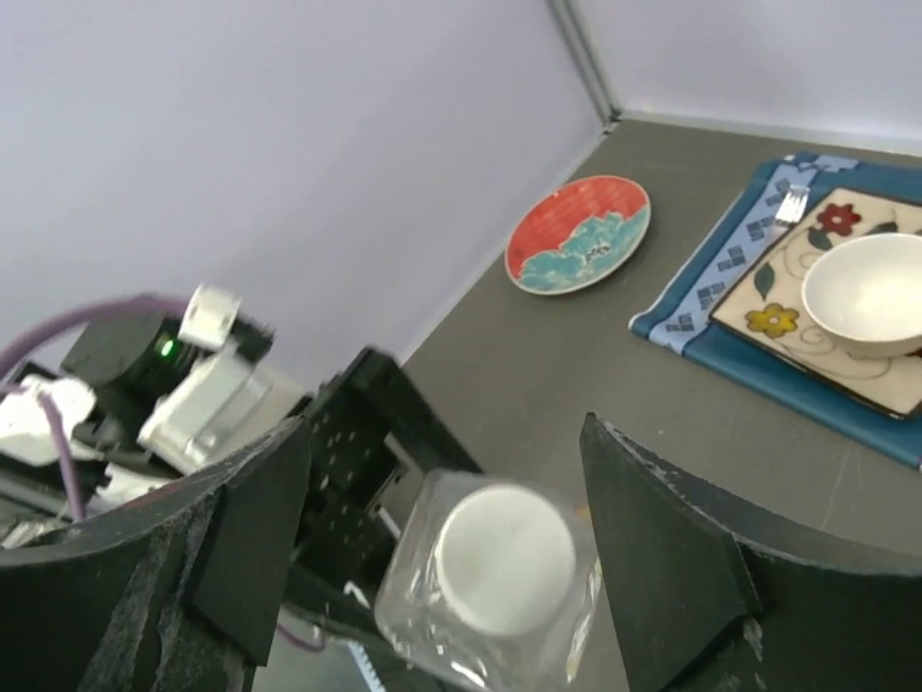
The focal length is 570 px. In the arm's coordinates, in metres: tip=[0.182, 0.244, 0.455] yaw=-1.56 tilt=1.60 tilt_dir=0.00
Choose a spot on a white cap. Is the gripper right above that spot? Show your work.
White cap: at (504, 547)
Where the gripper would land: (548, 524)
Error right in the picture ≈ -0.017 m
Error up in the picture ≈ -0.005 m
Picture right, in the arm's axes = (cos(yaw), sin(yaw)) = (cos(-1.56), sin(-1.56)) = (0.011, -1.000)
Picture up, in the arm's axes = (-sin(yaw), cos(yaw)) = (1.000, 0.011)
Move = error right × picture right + error up × picture up = -0.017 × (0.011, -1.000) + (-0.005) × (1.000, 0.011) = (-0.005, 0.017) m
Target = tip + move = (0.182, 0.244) + (-0.005, 0.017) = (0.177, 0.261) m
Length of the move = √((-0.005)² + 0.017²) = 0.018 m
Lined up (within 0.02 m)? 0.018 < 0.02, so yes
